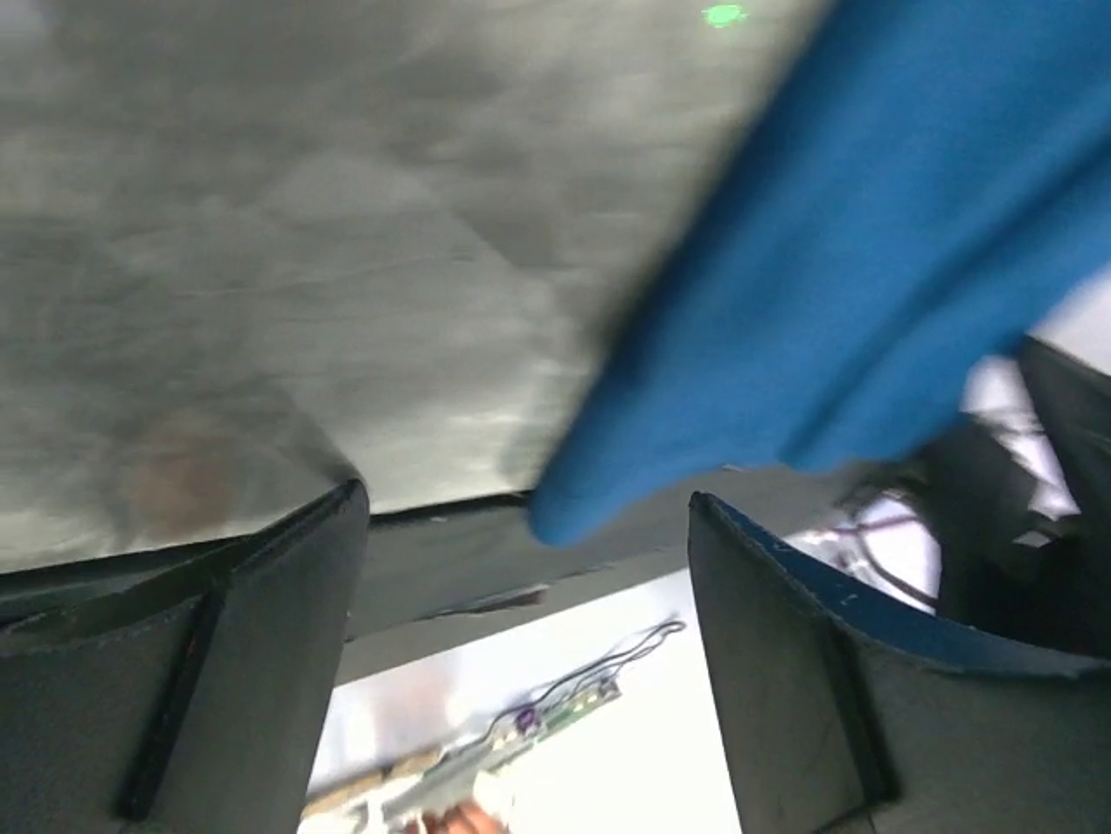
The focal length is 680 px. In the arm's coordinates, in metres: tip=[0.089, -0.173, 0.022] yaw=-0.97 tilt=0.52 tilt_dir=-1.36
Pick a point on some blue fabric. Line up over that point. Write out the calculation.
Blue fabric: pixel (912, 204)
Where the gripper would land: (489, 433)
Gap right in the image ≈ 0.093 m
Gap up in the image ≈ 0.040 m
Image right, in the arm's axes = (cos(yaw), sin(yaw)) = (cos(-0.97), sin(-0.97)) = (0.565, -0.825)
Image up, in the arm's axes = (-sin(yaw), cos(yaw)) = (0.825, 0.565)
Move = gap right * image right + gap up * image up = 0.093 * (0.565, -0.825) + 0.040 * (0.825, 0.565) = (0.086, -0.054) m
New position = tip + move = (0.089, -0.173) + (0.086, -0.054) = (0.175, -0.227) m
Length of the move = sqrt(0.086^2 + (-0.054)^2) = 0.102 m
Lined up to begin with (within 0.02 m)? 0.102 >= 0.02, so no
